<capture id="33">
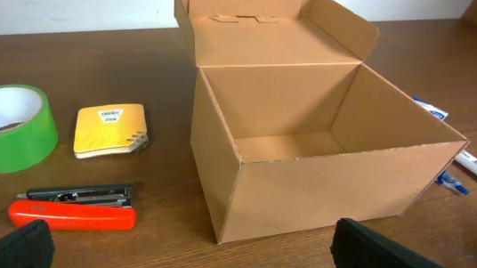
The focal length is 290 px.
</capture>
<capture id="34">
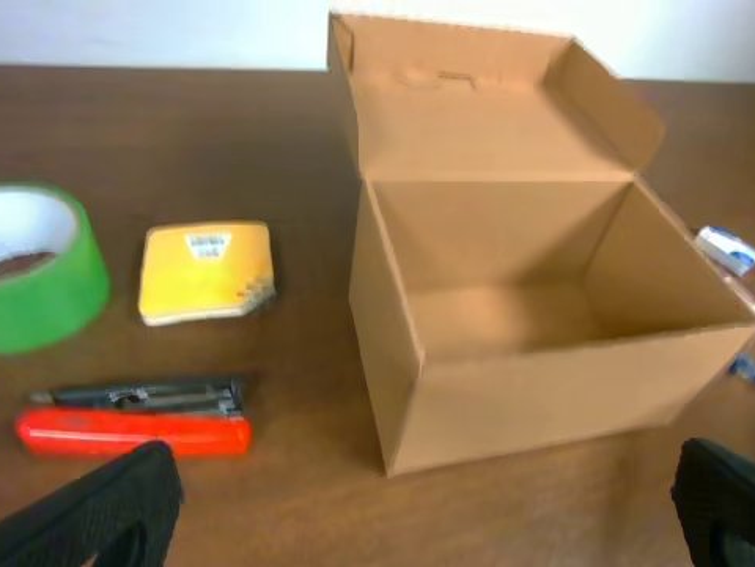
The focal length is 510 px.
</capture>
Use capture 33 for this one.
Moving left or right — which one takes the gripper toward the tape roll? left
